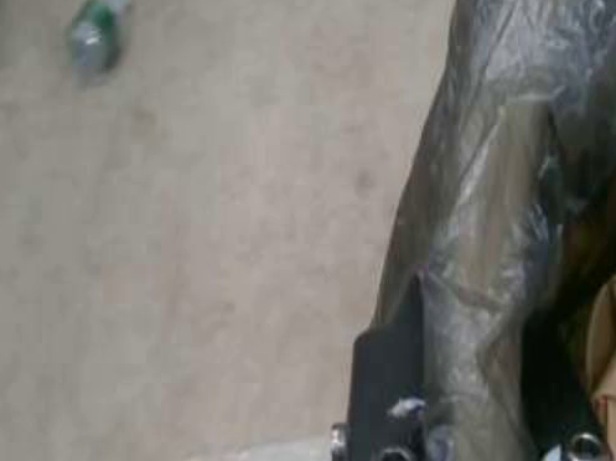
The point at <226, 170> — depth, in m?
0.808
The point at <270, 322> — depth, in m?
0.652
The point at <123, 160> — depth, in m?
0.841
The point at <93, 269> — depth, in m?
0.732
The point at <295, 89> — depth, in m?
0.892
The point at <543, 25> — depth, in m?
0.116
